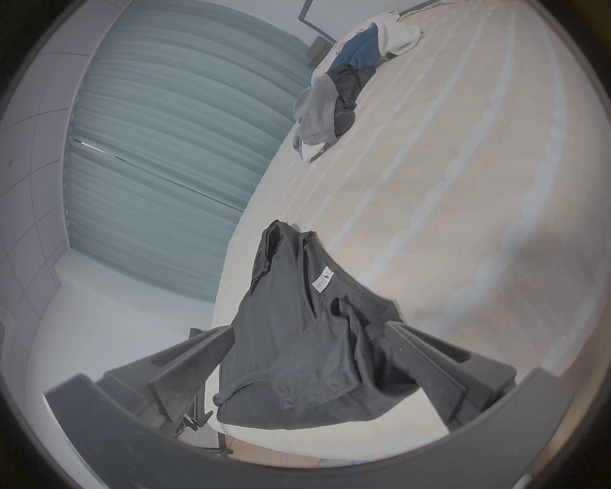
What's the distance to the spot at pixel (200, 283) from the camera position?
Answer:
About 205.7 centimeters
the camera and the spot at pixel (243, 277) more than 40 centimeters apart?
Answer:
Yes
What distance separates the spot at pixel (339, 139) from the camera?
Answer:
About 32.6 centimeters
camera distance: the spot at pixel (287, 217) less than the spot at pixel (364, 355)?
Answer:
No
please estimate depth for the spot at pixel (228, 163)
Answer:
About 132.3 centimeters
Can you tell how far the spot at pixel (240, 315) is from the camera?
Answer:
About 43.8 centimeters
